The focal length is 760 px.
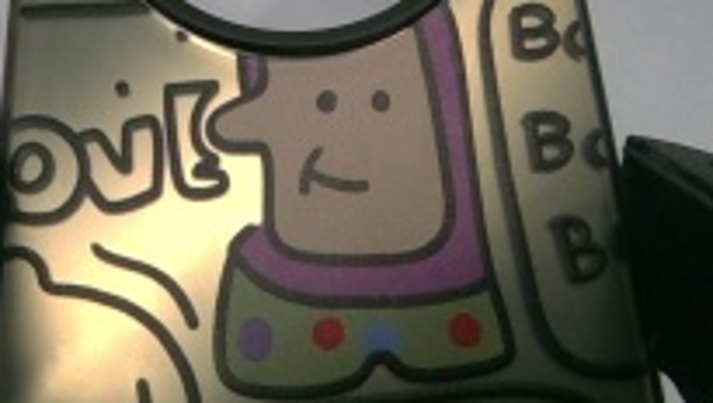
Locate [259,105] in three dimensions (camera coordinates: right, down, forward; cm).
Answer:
(-1.1, -1.1, 8.7)

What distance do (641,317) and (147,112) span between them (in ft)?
0.192

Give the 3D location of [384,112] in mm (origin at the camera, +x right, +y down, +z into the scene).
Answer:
(3, -10, 89)

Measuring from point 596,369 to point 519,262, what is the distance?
0.013 metres

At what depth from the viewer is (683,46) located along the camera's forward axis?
146 mm

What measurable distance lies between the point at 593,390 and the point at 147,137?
55mm

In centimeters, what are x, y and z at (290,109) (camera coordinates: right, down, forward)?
(-0.8, -1.1, 8.7)

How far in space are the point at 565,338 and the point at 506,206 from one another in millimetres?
15

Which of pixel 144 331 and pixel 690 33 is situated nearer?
pixel 144 331

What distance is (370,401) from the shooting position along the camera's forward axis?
8.1 centimetres

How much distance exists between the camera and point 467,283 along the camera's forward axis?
0.085 meters

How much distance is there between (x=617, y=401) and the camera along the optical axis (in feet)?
0.279

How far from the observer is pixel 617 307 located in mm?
88

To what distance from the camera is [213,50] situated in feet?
0.289

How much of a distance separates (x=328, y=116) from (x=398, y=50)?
0.012m

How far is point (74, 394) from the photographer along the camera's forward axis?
0.077 metres

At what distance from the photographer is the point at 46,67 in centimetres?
8.5

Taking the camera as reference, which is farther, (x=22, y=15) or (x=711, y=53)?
(x=711, y=53)

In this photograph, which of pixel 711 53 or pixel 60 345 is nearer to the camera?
pixel 60 345

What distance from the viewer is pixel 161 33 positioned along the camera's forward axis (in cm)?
8.8

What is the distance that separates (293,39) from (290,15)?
0.049 metres
